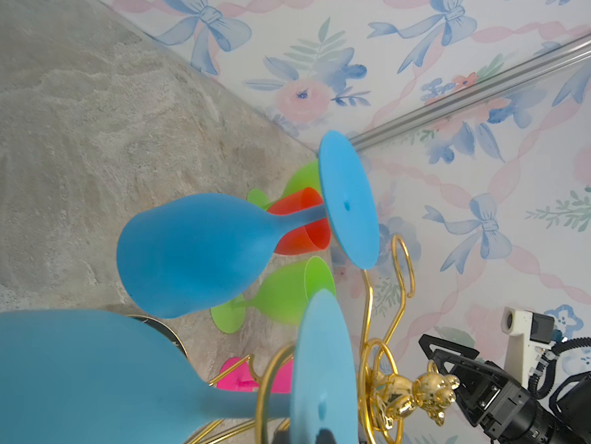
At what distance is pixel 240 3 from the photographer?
518mm

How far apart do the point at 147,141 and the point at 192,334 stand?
0.246 meters

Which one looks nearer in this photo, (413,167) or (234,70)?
(234,70)

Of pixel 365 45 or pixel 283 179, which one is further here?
pixel 283 179

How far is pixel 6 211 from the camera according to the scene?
31.3 cm

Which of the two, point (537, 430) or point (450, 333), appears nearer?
point (537, 430)

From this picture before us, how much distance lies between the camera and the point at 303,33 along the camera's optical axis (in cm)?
58.5

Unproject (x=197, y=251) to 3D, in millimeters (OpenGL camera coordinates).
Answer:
(-67, -20, -232)

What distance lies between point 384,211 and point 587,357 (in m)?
0.497

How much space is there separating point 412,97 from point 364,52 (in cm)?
21.0

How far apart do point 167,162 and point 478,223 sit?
656 millimetres

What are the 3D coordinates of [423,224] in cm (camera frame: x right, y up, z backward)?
(31.2, -0.9, -81.4)

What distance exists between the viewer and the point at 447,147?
2.666ft

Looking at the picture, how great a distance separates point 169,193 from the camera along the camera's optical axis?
0.469 m

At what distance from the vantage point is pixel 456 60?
0.698 meters

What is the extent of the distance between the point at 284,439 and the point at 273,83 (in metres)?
0.669

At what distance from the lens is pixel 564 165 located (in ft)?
2.244

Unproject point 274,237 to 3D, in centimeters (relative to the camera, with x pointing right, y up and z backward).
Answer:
(-1.4, -1.1, -23.4)

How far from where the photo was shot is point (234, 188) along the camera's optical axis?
588mm

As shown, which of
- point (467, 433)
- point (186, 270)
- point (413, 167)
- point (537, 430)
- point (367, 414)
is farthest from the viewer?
point (413, 167)

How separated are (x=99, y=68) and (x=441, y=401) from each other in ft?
1.589

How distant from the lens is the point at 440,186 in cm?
80.8

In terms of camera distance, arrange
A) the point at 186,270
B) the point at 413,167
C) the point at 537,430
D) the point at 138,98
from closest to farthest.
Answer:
1. the point at 186,270
2. the point at 537,430
3. the point at 138,98
4. the point at 413,167
